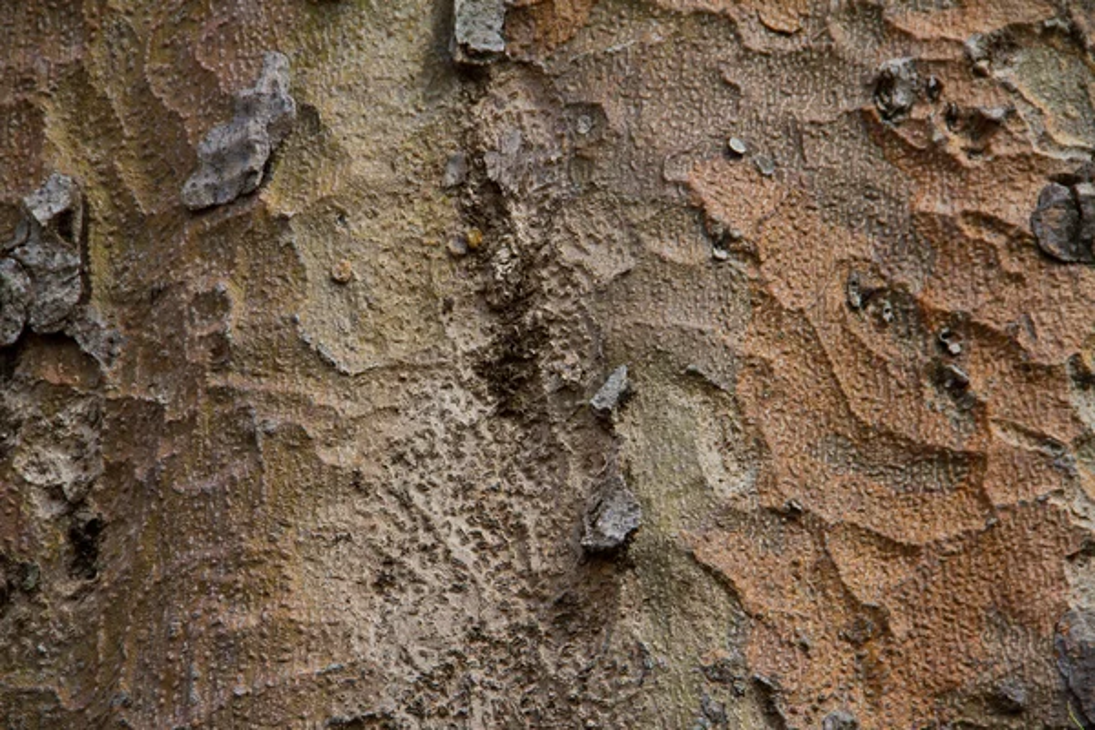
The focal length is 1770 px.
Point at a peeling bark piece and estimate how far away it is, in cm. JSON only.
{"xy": [243, 141], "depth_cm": 44.7}
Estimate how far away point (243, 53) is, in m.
0.45
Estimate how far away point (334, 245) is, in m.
0.45
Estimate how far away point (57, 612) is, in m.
0.45
